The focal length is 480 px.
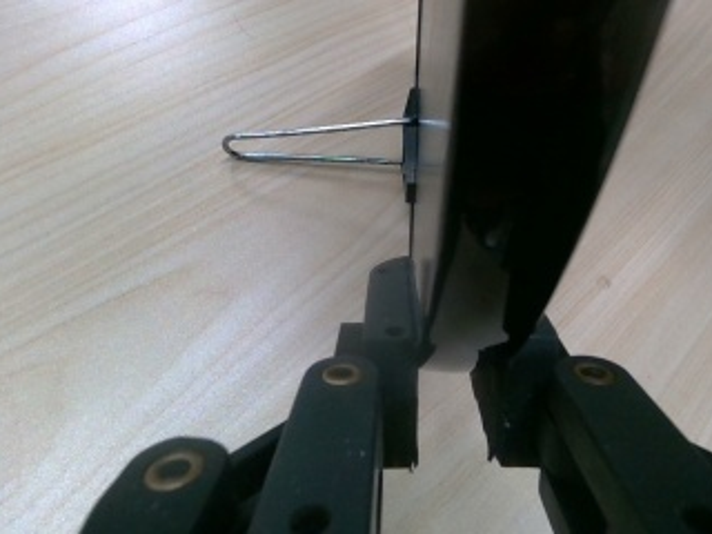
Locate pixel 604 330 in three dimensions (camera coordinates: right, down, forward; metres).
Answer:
(0.098, 0.025, 0.183)

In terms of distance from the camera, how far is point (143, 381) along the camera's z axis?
15.6cm

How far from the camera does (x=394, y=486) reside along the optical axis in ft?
0.50

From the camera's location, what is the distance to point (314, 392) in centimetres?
6.9

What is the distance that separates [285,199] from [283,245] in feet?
0.07

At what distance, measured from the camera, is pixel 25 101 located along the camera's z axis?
19.3 cm

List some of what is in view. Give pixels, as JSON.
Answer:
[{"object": "wire stand", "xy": [312, 143]}]

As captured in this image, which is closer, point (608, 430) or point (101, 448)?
point (608, 430)

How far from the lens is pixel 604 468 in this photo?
0.05m

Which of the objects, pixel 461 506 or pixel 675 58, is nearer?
pixel 461 506

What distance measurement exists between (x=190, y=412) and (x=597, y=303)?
0.16 meters

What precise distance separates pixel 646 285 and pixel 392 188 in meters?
0.12

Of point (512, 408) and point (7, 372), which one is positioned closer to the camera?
point (512, 408)

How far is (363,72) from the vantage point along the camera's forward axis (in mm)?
223

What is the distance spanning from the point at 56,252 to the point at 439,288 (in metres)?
0.15

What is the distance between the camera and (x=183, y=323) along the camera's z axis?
0.540 ft

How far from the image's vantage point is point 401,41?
0.23m

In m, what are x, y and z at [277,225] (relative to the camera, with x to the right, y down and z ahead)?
(-0.029, -0.015, 0.184)
